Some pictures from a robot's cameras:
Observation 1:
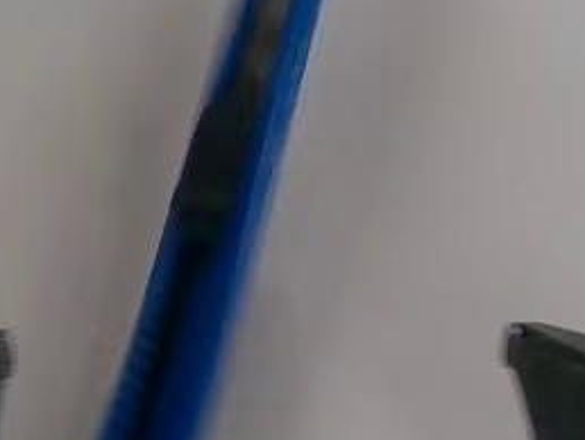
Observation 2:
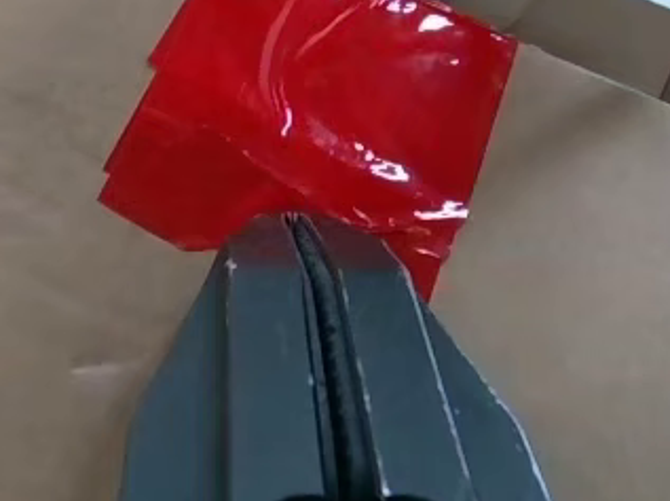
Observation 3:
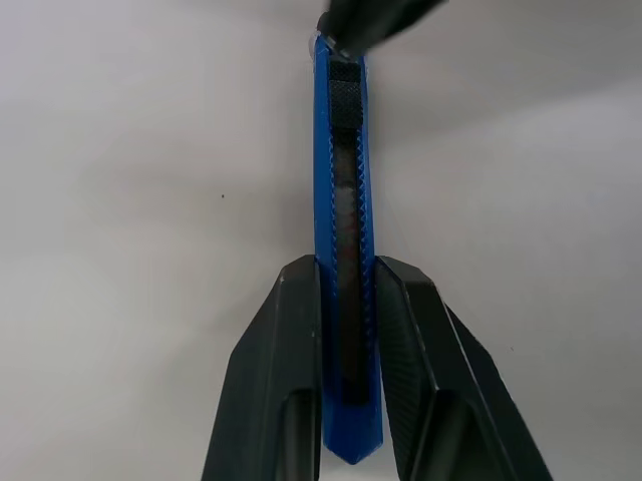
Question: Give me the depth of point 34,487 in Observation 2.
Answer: Estimated at 8.7 cm.

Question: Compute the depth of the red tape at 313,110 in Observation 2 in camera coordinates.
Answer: That's 11.4 cm.

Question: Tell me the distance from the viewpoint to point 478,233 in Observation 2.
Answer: The camera is 11.4 cm from point 478,233 in Observation 2.

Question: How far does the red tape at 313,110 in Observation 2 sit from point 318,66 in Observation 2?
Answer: Somewhere around 0.8 cm.

